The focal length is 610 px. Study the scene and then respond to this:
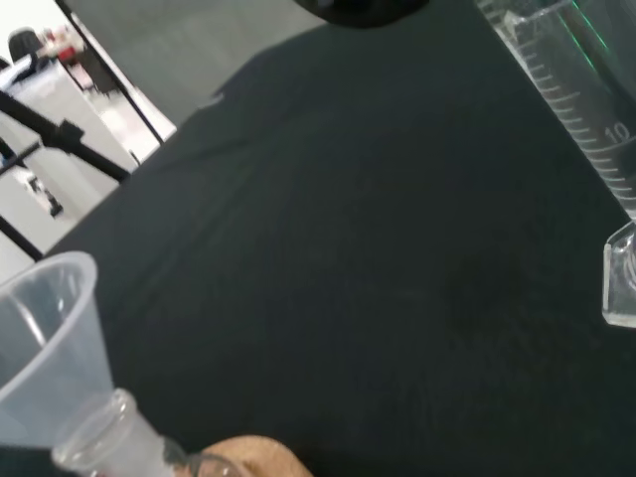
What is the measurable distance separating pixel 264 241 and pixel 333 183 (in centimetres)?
6.7

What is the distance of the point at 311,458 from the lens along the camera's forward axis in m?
0.25

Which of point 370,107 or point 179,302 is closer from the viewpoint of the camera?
point 179,302

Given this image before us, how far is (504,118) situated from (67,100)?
244.7 cm

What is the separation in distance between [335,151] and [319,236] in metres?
0.12

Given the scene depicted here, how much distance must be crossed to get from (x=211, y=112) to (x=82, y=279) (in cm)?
63.8

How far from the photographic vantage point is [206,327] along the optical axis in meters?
0.37

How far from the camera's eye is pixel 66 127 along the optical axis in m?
0.73

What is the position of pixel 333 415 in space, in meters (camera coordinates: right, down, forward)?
(0.005, 0.076, 0.261)

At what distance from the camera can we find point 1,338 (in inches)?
7.10

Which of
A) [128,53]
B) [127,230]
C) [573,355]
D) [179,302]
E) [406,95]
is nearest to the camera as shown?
[573,355]

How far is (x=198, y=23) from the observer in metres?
1.70

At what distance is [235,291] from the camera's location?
386mm

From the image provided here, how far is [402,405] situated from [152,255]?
310 mm

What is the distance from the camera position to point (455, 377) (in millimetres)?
245

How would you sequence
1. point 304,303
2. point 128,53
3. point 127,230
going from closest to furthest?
point 304,303 < point 127,230 < point 128,53

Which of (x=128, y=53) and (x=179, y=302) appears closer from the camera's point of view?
(x=179, y=302)

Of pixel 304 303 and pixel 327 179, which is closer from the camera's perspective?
pixel 304 303

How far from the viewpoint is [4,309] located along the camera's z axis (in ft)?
0.59

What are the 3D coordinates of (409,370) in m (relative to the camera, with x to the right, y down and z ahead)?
(0.038, 0.056, 0.260)

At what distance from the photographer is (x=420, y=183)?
0.38 meters

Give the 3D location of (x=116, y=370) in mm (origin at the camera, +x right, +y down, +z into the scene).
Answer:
(-128, 82, 383)

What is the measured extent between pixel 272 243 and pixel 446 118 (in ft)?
0.50
